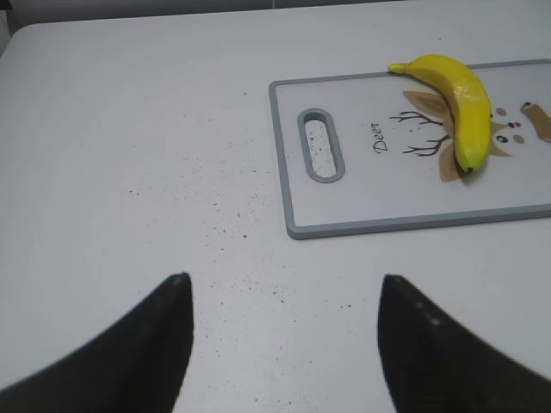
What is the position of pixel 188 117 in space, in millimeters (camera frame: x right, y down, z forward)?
(-96, -82, 450)

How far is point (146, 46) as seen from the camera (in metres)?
0.530

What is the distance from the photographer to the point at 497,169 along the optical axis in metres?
0.391

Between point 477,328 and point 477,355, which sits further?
point 477,328

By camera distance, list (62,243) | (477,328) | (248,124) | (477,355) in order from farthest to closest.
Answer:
1. (248,124)
2. (62,243)
3. (477,328)
4. (477,355)

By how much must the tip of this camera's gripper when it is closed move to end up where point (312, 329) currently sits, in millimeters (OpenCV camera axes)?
(23, 66, 189)

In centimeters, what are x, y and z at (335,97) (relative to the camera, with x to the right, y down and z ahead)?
(6.1, -10.5, 45.8)

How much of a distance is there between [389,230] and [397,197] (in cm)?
3.5

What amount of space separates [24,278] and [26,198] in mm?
85

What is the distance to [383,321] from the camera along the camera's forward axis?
0.372ft

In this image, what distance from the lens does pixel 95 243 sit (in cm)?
35.8

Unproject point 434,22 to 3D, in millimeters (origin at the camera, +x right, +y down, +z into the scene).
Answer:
(200, -221, 547)

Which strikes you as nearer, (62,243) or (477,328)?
(477,328)

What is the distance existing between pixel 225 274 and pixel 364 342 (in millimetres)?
117

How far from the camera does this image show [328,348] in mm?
301

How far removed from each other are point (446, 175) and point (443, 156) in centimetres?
2.5

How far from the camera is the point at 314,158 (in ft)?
1.334

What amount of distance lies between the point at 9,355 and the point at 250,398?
17.6 cm

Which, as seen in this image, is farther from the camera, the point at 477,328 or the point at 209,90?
the point at 209,90

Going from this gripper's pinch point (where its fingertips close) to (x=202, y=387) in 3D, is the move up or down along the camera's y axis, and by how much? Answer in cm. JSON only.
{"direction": "down", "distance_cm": 9.8}

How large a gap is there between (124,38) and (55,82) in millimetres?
105

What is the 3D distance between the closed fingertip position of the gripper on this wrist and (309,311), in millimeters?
207

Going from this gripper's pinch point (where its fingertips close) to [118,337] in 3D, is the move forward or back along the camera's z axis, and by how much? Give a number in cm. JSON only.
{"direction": "back", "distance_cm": 3.6}

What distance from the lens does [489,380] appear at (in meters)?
0.070

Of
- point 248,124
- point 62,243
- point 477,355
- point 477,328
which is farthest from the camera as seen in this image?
point 248,124

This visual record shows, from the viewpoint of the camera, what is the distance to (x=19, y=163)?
0.415 meters

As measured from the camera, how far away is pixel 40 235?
1.193ft
